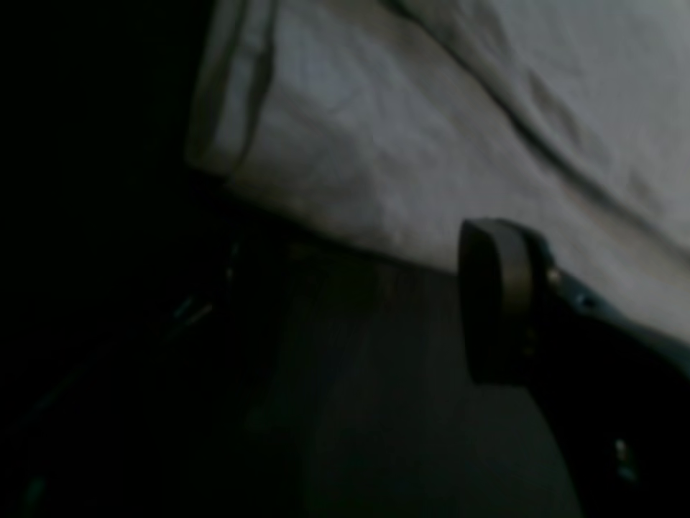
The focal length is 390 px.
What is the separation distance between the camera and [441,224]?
0.153m

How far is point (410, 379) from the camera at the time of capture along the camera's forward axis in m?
0.145

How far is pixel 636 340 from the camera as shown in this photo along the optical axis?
0.195 ft

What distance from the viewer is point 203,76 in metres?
0.112

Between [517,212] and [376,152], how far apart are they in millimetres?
82

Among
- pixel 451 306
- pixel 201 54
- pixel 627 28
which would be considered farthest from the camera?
pixel 627 28

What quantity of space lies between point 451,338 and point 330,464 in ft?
0.212

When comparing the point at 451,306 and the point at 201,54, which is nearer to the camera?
the point at 201,54

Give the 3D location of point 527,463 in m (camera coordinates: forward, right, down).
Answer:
(0.177, 0.087, 0.098)

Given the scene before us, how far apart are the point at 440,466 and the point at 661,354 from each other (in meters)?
0.118

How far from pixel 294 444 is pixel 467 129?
137 mm

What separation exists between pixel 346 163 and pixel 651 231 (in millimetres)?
238

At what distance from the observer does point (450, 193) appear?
0.156 m

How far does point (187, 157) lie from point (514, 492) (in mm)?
193

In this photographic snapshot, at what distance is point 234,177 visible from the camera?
0.377ft

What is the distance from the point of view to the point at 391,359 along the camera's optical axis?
140 mm

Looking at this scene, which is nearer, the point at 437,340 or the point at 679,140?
the point at 437,340

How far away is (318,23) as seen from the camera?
0.129m

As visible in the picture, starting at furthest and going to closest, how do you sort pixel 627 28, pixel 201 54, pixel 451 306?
pixel 627 28, pixel 451 306, pixel 201 54

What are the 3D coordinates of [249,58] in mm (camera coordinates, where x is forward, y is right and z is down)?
(118, -28, -59)

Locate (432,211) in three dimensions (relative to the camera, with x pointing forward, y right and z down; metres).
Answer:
(0.152, 0.035, -0.018)

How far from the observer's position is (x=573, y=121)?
20.2 cm
